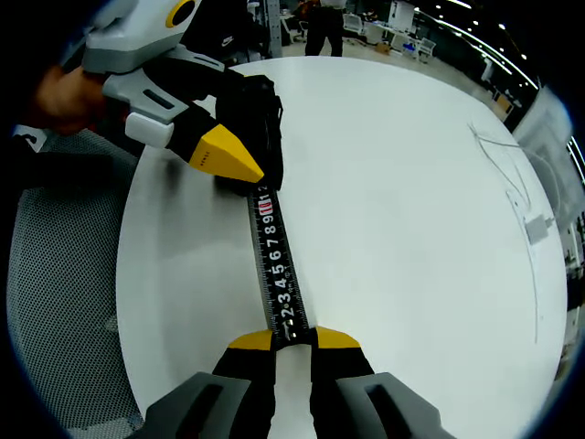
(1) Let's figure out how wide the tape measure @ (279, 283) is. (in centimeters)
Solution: 2.1 cm
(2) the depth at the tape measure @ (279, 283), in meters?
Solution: 0.114 m
